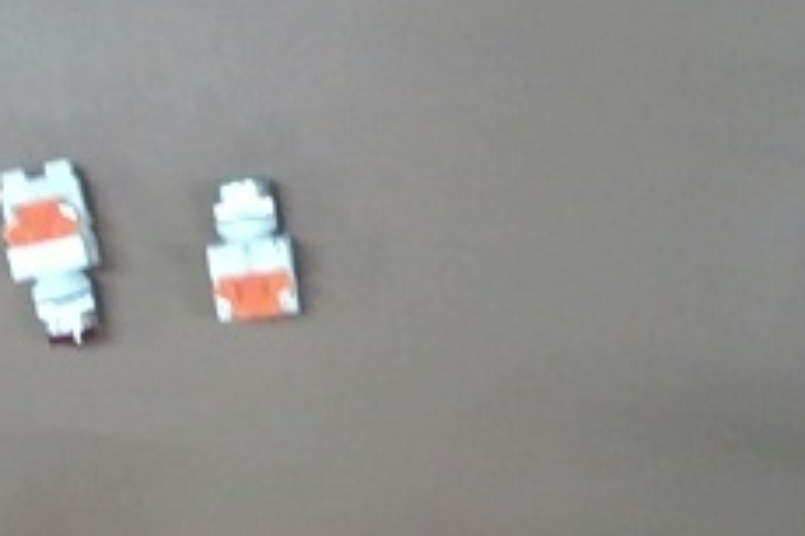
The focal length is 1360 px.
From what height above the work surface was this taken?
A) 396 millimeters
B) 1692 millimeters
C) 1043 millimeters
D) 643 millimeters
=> D)
